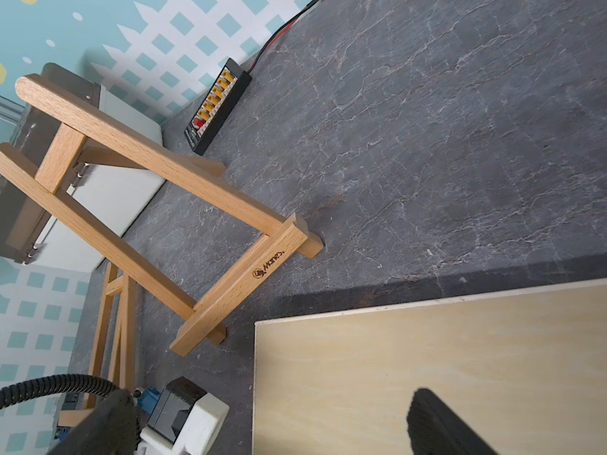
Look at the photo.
my fingertips and the pale plywood board at pixel <598, 376>: how far apart, in inches? Roughly is fine. Number only. Answer: 8
